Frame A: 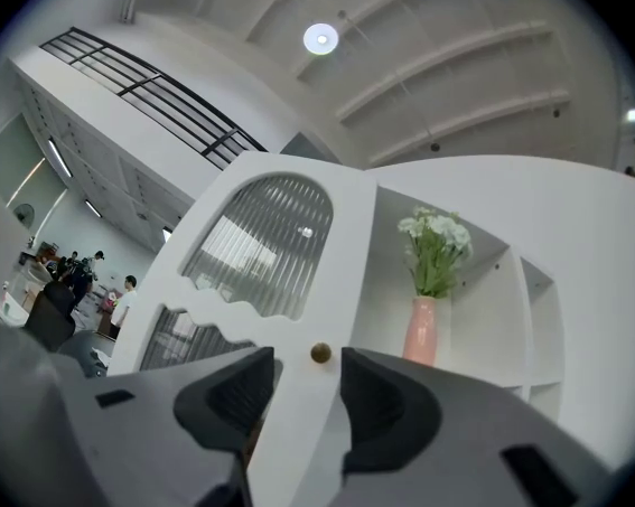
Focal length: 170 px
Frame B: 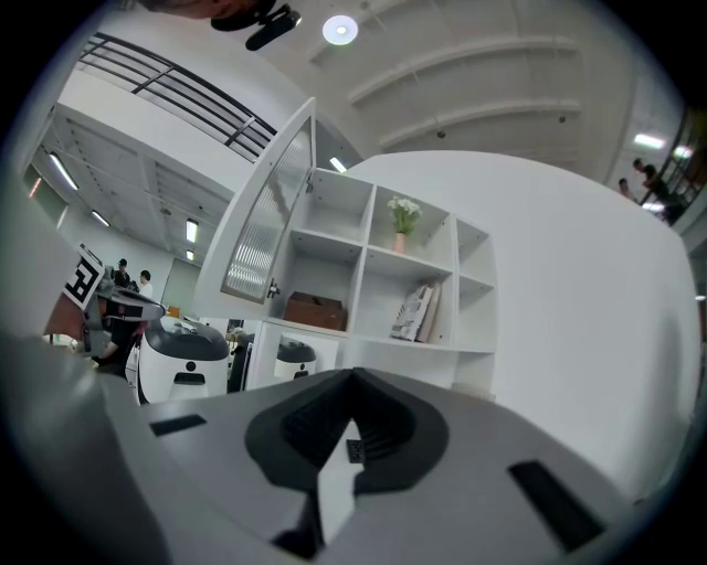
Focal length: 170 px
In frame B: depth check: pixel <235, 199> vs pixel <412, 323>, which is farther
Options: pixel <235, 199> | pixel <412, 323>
pixel <412, 323>
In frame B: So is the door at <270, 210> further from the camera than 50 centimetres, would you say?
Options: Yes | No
No
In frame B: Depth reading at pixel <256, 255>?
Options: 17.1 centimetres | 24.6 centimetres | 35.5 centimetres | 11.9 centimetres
35.5 centimetres
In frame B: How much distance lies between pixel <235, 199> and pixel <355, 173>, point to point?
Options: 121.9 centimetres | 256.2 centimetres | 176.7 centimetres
256.2 centimetres
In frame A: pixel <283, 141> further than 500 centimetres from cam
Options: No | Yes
No
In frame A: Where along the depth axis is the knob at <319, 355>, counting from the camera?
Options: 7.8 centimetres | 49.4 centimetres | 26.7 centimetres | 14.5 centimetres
14.5 centimetres
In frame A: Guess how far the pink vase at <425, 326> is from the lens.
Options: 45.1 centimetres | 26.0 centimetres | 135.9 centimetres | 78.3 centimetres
26.0 centimetres
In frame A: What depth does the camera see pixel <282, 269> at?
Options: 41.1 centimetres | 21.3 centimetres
21.3 centimetres
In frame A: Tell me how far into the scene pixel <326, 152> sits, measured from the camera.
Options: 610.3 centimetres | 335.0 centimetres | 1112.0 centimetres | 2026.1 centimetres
335.0 centimetres
